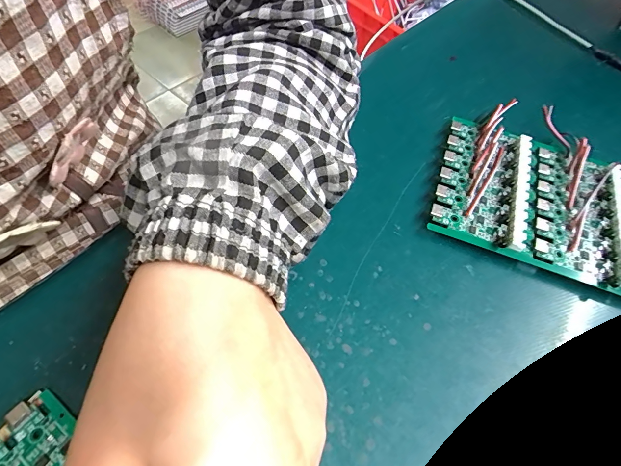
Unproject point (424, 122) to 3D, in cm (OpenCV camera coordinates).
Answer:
(8.8, -8.5, 27.3)

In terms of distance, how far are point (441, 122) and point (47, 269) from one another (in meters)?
0.283

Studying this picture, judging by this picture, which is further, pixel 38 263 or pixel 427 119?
pixel 427 119

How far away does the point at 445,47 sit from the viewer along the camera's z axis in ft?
1.037

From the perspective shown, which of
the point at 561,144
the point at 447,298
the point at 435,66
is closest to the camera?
the point at 447,298

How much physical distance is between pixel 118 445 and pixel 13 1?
14.7 centimetres

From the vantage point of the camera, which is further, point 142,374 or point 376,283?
point 376,283

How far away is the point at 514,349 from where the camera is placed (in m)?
0.193

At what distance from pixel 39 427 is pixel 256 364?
4.55 inches

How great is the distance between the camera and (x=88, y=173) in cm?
21.3

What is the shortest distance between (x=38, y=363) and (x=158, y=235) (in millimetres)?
111

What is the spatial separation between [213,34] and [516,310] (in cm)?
24.9

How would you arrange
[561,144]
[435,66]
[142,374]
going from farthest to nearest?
[435,66] > [561,144] > [142,374]

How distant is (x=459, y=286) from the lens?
209 millimetres

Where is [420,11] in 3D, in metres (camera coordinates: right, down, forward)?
(0.320, -0.644, 1.018)

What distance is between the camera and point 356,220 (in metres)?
0.228

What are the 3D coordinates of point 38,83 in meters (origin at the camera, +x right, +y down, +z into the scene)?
(-0.106, -0.059, 0.139)

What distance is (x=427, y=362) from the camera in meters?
0.188

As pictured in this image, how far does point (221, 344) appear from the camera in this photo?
118mm

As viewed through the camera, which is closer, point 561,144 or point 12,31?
point 12,31

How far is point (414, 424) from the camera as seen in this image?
0.173 meters

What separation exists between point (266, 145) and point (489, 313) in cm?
15.4

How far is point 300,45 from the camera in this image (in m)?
0.204
